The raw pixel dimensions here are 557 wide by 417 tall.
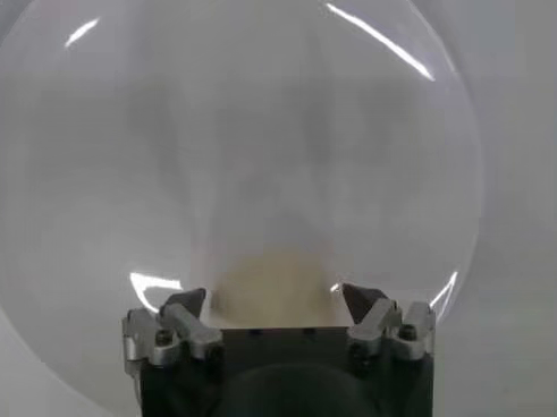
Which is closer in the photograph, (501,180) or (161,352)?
(161,352)

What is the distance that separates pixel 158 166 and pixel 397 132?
16.3cm

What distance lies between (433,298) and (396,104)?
138 mm

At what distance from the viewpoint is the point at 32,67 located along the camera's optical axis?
0.225 metres

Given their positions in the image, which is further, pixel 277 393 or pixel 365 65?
pixel 365 65

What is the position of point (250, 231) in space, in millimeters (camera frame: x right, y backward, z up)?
(-20, -265, -16)

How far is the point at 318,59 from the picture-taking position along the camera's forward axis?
10.02 inches

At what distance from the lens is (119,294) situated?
0.248 metres

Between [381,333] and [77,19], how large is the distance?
249 mm

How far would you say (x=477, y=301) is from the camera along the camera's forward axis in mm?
275

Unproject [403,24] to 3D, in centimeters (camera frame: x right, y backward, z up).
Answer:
(8.2, -25.0, 12.1)

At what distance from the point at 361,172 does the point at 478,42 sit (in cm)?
12.9

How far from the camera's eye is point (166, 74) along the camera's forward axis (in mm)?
245

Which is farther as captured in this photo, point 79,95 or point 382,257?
point 382,257

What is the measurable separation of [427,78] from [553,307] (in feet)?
0.639

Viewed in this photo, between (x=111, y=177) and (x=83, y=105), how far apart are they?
48 mm

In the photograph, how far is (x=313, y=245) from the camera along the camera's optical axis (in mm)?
271

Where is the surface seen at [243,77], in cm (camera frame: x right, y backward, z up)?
(-2.4, -25.1, 8.7)

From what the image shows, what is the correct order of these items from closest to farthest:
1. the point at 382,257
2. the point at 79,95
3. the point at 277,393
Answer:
the point at 277,393
the point at 79,95
the point at 382,257

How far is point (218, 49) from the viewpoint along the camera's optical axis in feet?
0.815

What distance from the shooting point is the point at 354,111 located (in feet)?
0.848

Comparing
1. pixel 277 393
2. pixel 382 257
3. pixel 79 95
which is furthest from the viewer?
pixel 382 257

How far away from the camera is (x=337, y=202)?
0.852 ft
